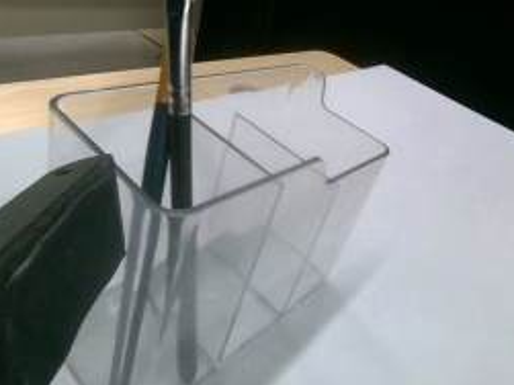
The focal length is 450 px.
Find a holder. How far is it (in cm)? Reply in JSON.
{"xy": [230, 259], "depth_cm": 13.3}
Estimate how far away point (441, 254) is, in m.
0.291
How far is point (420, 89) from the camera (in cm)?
59.5
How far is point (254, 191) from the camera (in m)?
0.121
